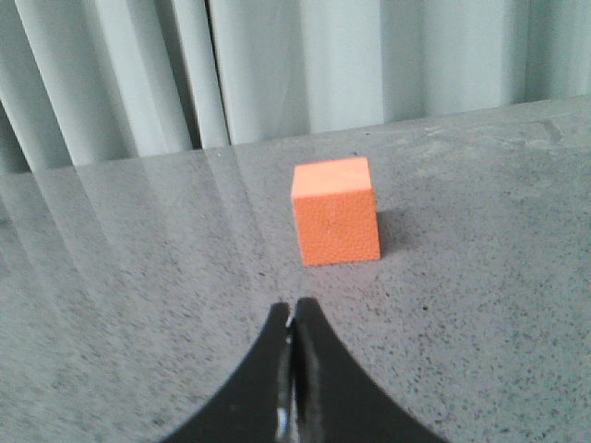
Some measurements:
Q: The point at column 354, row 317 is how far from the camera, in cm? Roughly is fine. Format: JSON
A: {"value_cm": 29}
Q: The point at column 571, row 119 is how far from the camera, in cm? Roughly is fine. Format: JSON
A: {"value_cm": 54}
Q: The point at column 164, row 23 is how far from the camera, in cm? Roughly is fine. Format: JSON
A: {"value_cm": 63}
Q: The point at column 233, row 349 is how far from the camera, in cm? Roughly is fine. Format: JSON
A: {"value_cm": 28}
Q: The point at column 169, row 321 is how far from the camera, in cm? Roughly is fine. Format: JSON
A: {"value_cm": 32}
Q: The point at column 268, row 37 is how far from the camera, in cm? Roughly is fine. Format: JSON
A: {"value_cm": 62}
